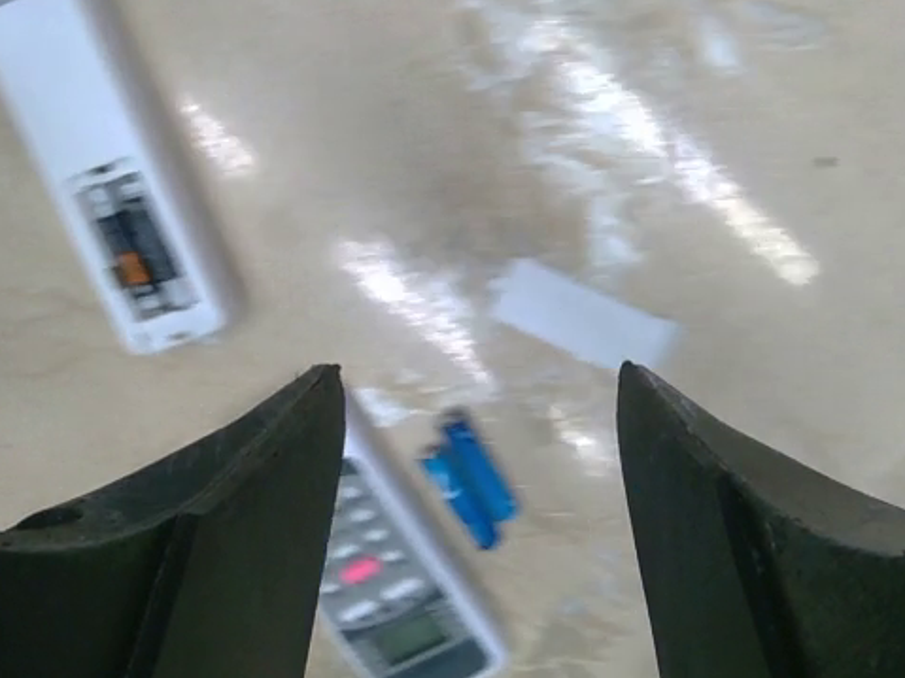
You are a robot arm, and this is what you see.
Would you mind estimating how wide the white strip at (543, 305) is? about 23mm
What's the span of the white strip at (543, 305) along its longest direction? about 64mm
